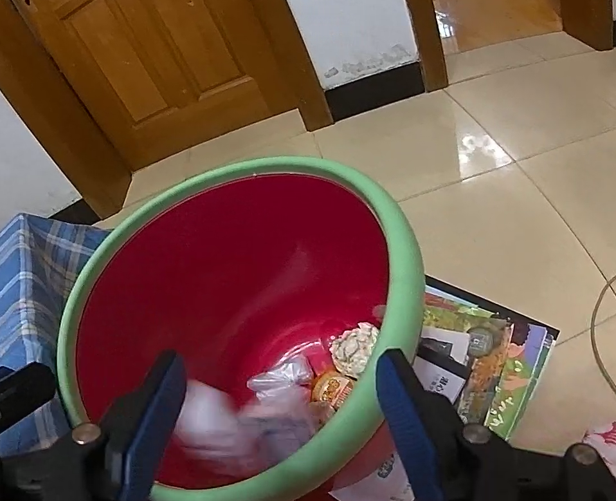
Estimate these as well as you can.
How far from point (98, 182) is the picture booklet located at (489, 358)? 1425 millimeters
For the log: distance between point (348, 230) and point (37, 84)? 1373 millimeters
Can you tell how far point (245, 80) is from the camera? 1366 millimeters
